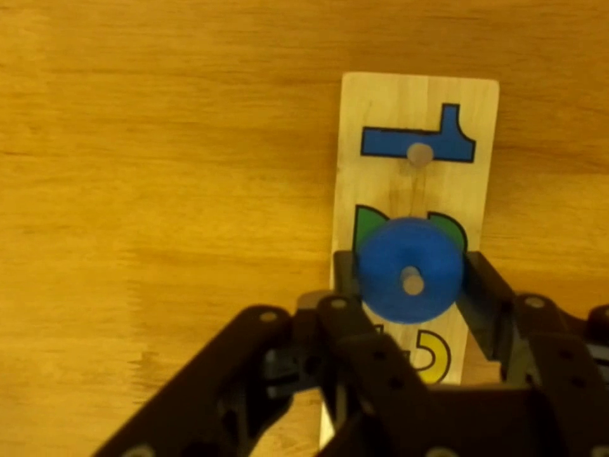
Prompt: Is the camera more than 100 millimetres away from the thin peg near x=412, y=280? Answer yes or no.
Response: yes

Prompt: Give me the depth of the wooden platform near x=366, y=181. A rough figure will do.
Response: ~173 millimetres

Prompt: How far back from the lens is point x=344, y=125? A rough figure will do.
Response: ~169 millimetres

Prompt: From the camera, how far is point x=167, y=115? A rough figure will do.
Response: ~176 millimetres

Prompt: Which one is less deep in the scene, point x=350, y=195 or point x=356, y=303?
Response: point x=356, y=303

